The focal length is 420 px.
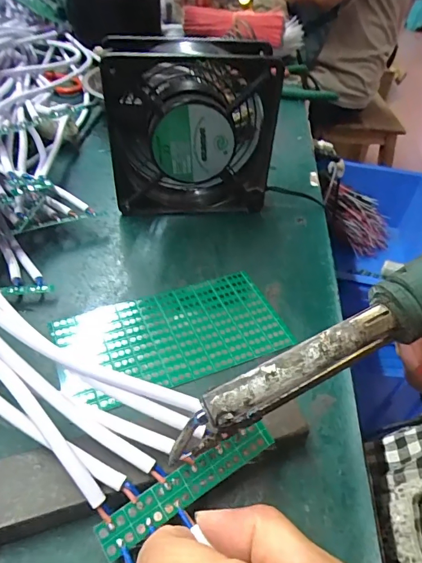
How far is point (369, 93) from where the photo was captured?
122.4 cm

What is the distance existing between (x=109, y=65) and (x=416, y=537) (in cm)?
33.1

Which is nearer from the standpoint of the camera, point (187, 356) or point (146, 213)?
point (187, 356)

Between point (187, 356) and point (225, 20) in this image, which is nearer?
point (187, 356)

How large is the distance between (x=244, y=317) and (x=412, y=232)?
104.8cm

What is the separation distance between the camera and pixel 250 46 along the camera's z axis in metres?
0.286

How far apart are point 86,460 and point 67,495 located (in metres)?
0.015

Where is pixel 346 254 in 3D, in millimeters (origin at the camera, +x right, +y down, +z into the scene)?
(367, -72, 1124)

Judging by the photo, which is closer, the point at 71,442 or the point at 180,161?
the point at 71,442

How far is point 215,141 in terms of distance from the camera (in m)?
0.302

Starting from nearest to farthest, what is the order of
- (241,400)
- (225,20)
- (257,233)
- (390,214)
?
(241,400) < (257,233) < (225,20) < (390,214)

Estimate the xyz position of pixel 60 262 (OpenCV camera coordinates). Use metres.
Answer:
(-0.106, -0.013, 0.294)

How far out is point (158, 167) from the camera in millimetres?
312

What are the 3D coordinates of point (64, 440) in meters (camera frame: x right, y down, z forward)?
(-0.060, 0.065, 0.171)

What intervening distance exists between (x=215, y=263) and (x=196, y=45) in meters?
0.151

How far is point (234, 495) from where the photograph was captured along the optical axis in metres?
0.186

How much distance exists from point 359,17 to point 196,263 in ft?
3.378

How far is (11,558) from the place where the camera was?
16.4 centimetres

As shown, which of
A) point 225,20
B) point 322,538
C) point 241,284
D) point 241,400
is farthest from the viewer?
point 225,20

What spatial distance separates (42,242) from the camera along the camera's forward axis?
0.312m

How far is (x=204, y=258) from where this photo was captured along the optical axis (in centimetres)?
30.5

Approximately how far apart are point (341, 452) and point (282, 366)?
7.8 centimetres

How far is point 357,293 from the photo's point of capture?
0.798 m
